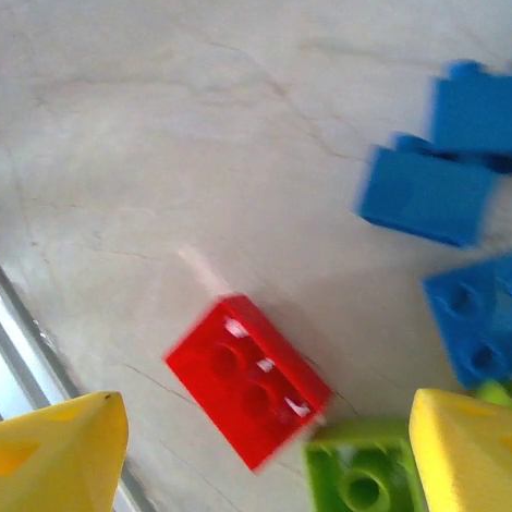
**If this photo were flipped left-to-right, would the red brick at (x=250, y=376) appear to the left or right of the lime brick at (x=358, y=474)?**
right

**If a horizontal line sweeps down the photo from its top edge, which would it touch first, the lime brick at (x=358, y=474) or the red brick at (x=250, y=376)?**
the red brick

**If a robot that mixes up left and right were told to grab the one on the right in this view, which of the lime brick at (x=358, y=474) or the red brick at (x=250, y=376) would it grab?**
the red brick

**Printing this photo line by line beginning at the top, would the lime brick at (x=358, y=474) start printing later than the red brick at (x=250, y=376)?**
yes

